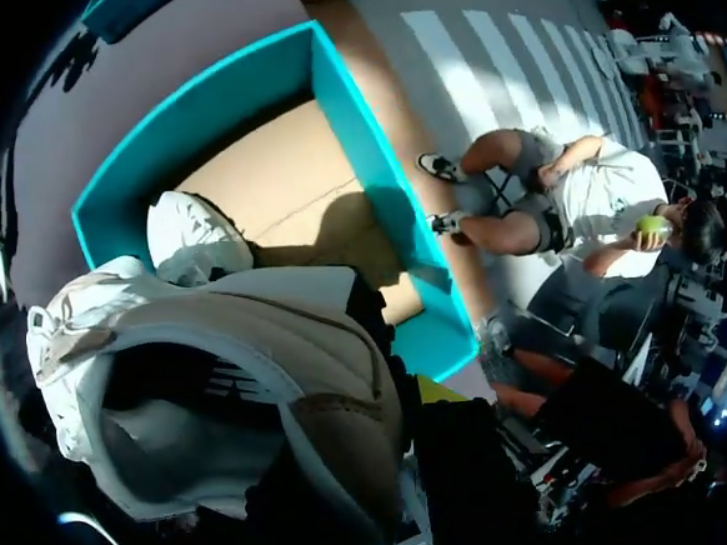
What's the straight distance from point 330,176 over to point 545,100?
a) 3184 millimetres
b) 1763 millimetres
b
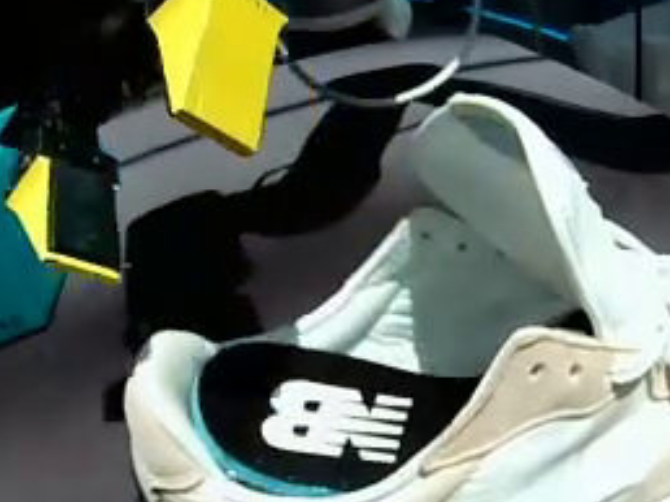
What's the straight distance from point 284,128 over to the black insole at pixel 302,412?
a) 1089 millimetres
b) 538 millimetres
b
